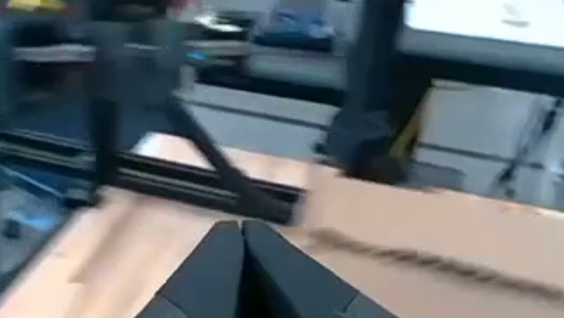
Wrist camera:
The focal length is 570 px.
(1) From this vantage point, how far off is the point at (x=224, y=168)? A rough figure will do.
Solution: About 30 in.
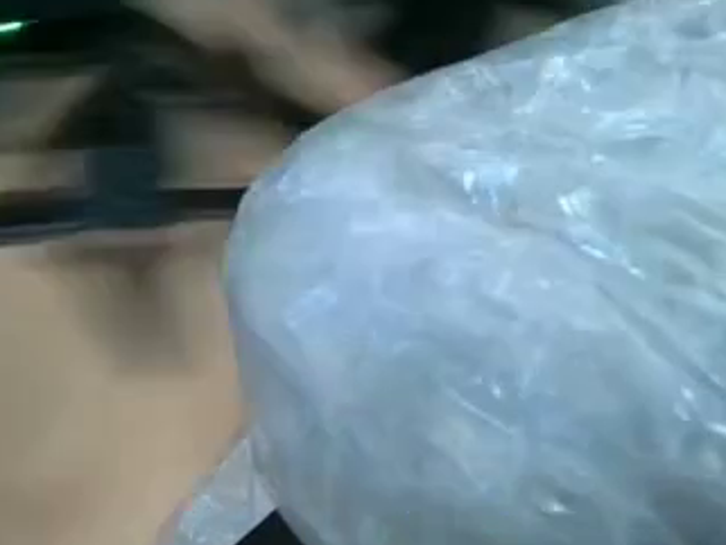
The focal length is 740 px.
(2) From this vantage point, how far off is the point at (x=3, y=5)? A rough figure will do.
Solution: About 12 in.
